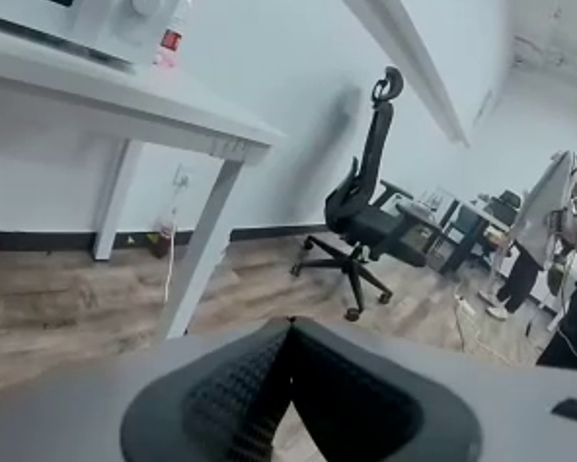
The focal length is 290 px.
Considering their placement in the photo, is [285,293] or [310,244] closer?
[285,293]

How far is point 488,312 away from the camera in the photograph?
2551 mm

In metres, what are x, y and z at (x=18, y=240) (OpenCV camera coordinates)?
(-0.908, 0.070, 0.797)

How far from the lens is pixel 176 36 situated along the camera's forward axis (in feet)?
2.24

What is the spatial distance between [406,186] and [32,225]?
10.597 ft

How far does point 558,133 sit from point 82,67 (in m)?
5.21

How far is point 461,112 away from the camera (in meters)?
2.71

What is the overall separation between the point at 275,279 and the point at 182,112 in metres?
1.25

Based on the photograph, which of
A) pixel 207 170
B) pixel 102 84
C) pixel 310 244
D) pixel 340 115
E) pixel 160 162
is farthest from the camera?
pixel 310 244

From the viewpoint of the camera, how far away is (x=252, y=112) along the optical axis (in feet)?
3.76

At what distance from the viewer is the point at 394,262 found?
2508 mm

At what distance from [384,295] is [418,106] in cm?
158.5

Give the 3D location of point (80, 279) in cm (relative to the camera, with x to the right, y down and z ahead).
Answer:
(-71.3, 19.1, 90.8)

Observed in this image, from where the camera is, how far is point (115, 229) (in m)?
0.98

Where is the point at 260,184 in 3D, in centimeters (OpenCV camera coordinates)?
(-14.5, -23.7, 147.5)

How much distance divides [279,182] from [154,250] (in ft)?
2.40

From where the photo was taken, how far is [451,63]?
1875 mm

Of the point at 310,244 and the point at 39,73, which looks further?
the point at 310,244

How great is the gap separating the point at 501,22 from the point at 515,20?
750 millimetres

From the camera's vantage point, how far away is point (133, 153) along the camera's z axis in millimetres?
852

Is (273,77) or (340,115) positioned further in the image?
(340,115)

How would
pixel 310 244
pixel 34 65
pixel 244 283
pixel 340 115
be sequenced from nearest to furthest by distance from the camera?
pixel 34 65 → pixel 244 283 → pixel 340 115 → pixel 310 244

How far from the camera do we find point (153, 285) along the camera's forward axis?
1.07m
